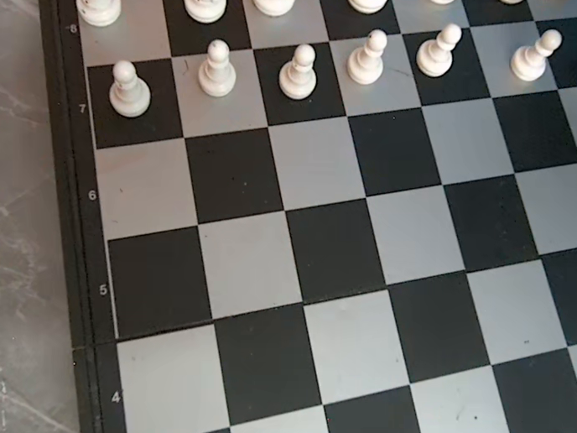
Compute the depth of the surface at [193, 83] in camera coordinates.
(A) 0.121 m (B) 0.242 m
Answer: (B) 0.242 m
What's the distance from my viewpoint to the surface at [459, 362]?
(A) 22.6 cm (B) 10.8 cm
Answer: (A) 22.6 cm
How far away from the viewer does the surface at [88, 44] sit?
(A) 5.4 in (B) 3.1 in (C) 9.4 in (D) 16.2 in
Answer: (C) 9.4 in
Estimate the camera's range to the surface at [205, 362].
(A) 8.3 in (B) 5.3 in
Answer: (A) 8.3 in
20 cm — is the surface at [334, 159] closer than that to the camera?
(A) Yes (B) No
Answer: (B) No
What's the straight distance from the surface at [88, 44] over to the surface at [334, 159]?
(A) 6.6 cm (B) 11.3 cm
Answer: (B) 11.3 cm
